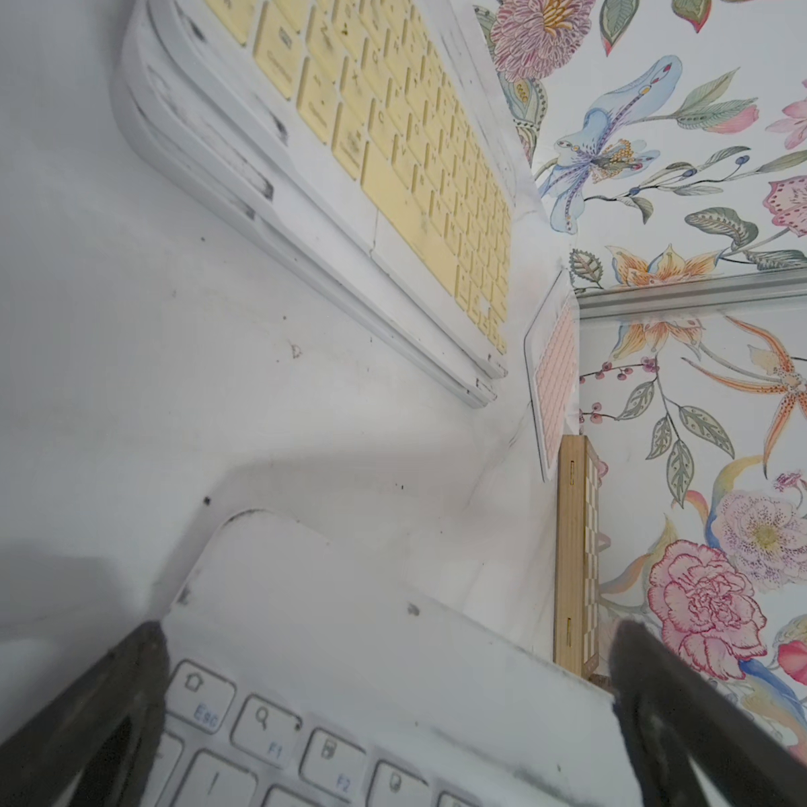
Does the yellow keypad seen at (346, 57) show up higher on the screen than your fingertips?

yes

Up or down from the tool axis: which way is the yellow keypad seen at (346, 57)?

up

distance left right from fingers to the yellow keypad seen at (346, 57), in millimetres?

15 left

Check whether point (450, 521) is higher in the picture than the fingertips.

yes

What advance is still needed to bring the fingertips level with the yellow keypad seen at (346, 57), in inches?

4.5

